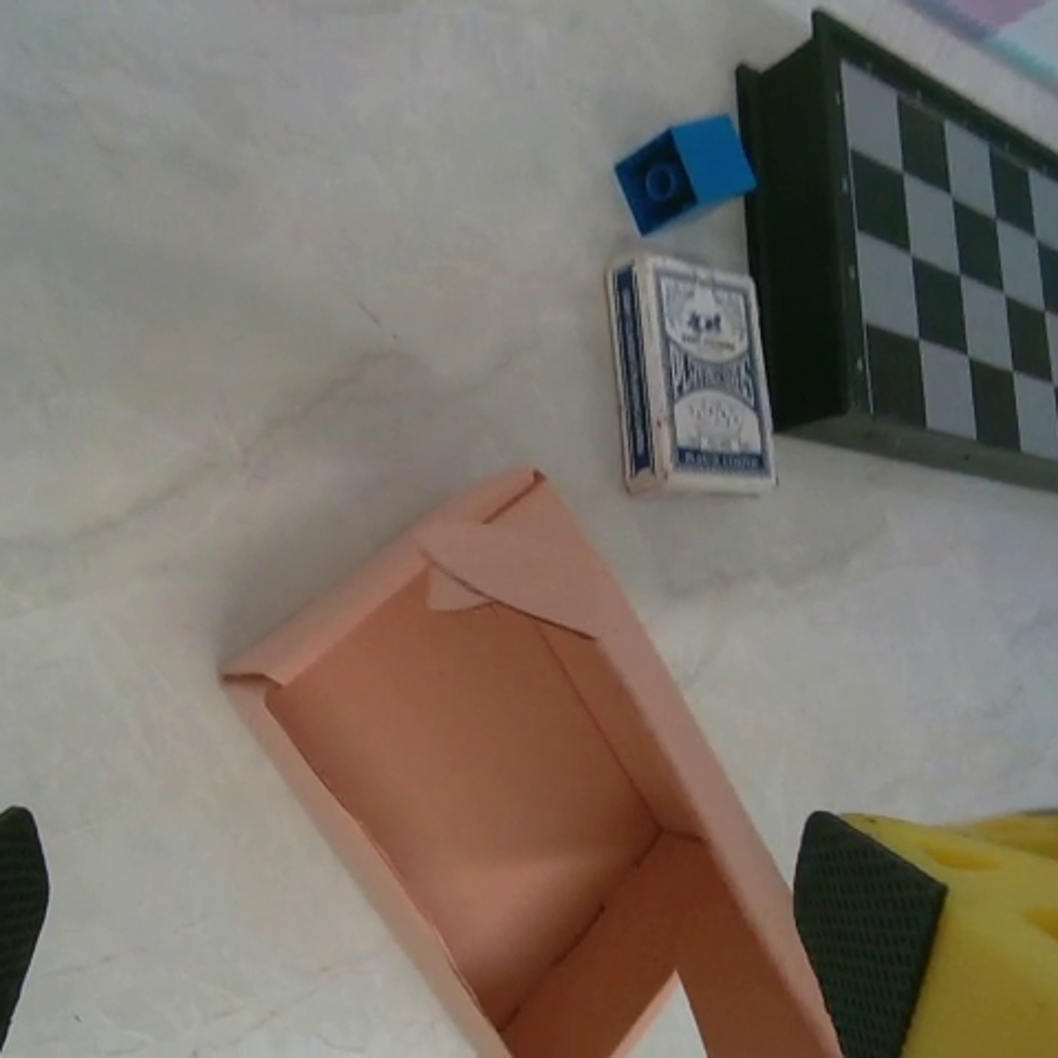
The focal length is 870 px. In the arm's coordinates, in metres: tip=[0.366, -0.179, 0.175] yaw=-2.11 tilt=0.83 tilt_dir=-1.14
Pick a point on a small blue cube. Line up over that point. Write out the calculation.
Small blue cube: pixel (684, 175)
Where the gripper would land: (99, 774)
Gap right in the picture: about 0.197 m
Gap up in the picture: about 0.217 m
Picture right, in the arm's axes = (cos(yaw), sin(yaw)) = (cos(-2.11), sin(-2.11)) = (-0.513, -0.858)
Picture up, in the arm's axes = (-sin(yaw), cos(yaw)) = (0.858, -0.513)
Move = gap right * picture right + gap up * picture up = 0.197 * (-0.513, -0.858) + 0.217 * (0.858, -0.513) = (0.085, -0.280) m
Target = tip + move = (0.366, -0.179) + (0.085, -0.280) = (0.451, -0.459) m
Distance to move = sqrt(0.085^2 + (-0.280)^2) = 0.293 m
Already lined up (within 0.02 m)? 0.293 >= 0.02, so no
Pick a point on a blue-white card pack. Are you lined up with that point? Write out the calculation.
Blue-white card pack: pixel (691, 371)
Where the gripper would land: (99, 774)
Gap right in the picture: about 0.203 m
Gap up in the picture: about 0.140 m
Picture right, in the arm's axes = (cos(yaw), sin(yaw)) = (cos(-2.11), sin(-2.11)) = (-0.513, -0.858)
Picture up, in the arm's axes = (-sin(yaw), cos(yaw)) = (0.858, -0.513)
Move = gap right * picture right + gap up * picture up = 0.203 * (-0.513, -0.858) + 0.140 * (0.858, -0.513) = (0.016, -0.246) m
Target = tip + move = (0.366, -0.179) + (0.016, -0.246) = (0.382, -0.425) m
Distance to move = sqrt(0.016^2 + (-0.246)^2) = 0.247 m
Lined up (within 0.02 m)? 0.247 >= 0.02, so no
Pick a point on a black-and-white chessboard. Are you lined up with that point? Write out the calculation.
Black-and-white chessboard: pixel (977, 289)
Where the gripper would land: (99, 774)
Gap right in the picture: about 0.378 m
Gap up in the picture: about 0.208 m
Picture right, in the arm's axes = (cos(yaw), sin(yaw)) = (cos(-2.11), sin(-2.11)) = (-0.513, -0.858)
Picture up, in the arm's axes = (-sin(yaw), cos(yaw)) = (0.858, -0.513)
Move = gap right * picture right + gap up * picture up = 0.378 * (-0.513, -0.858) + 0.208 * (0.858, -0.513) = (-0.015, -0.431) m
Target = tip + move = (0.366, -0.179) + (-0.015, -0.431) = (0.351, -0.610) m
Distance to move = sqrt((-0.015)^2 + (-0.431)^2) = 0.431 m
Lined up (within 0.02 m)? 0.431 >= 0.02, so no
